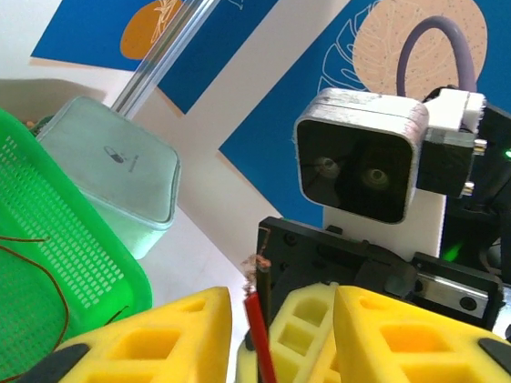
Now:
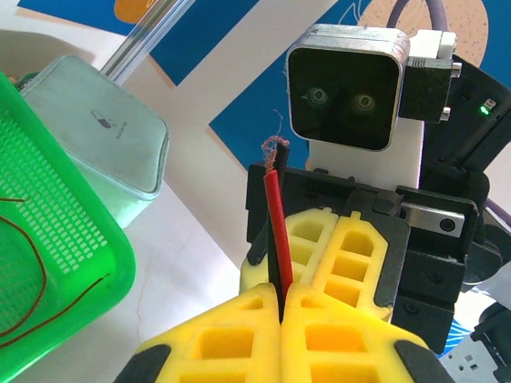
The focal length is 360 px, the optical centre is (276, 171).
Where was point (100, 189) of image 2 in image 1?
[116, 223]
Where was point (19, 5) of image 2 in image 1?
[32, 55]
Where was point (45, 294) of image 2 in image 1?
[68, 329]
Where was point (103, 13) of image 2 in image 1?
[110, 52]
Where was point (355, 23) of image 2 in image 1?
[352, 41]
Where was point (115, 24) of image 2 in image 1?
[122, 61]
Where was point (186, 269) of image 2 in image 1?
hidden
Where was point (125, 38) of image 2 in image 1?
[133, 74]
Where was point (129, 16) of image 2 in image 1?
[135, 53]
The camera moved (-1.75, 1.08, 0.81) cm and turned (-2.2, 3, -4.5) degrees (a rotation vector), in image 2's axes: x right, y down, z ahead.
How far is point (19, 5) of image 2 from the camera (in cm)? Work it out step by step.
Same point in image 1: (32, 55)
Lens distortion: small
Without the rotation = (32, 55) rotated by (2.2, -3, 4.5) degrees = (11, 14)
Shift in y = 14 - 5 = 9 px, too small to triangulate
Depth by eye ≈ 52.1 cm
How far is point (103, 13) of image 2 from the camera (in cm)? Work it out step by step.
Same point in image 1: (110, 52)
Lens distortion: small
Without the rotation = (110, 52) rotated by (2.2, -3, 4.5) degrees = (95, 19)
Shift in x = 95 - 103 = -8 px, too small to triangulate
Depth by eye ≈ 65.3 cm
